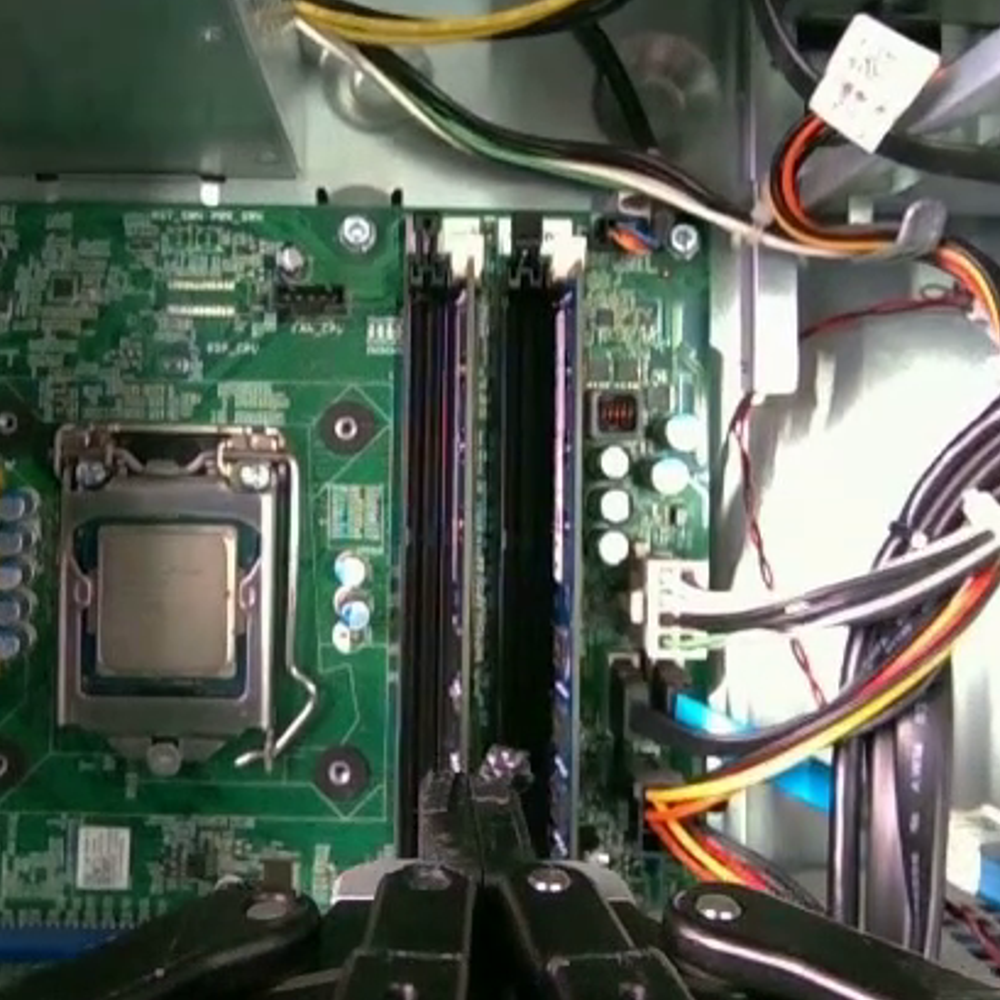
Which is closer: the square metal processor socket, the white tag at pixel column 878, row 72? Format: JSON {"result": "white tag"}
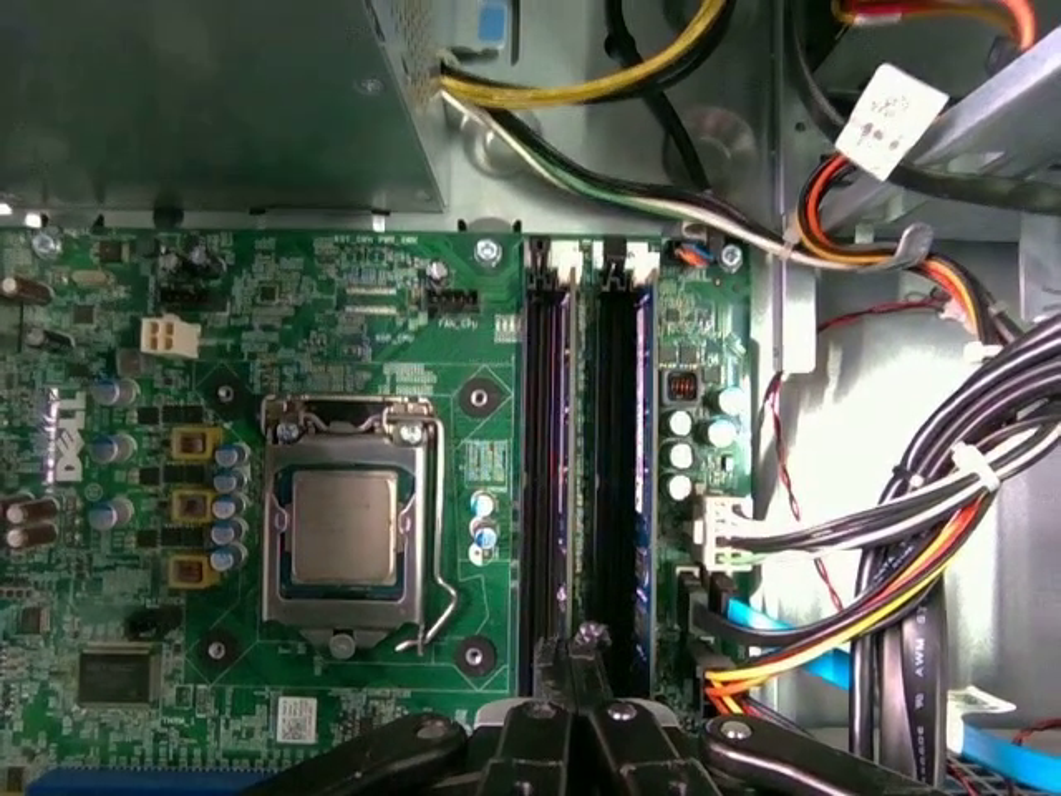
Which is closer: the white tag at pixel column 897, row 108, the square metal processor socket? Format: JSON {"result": "white tag"}
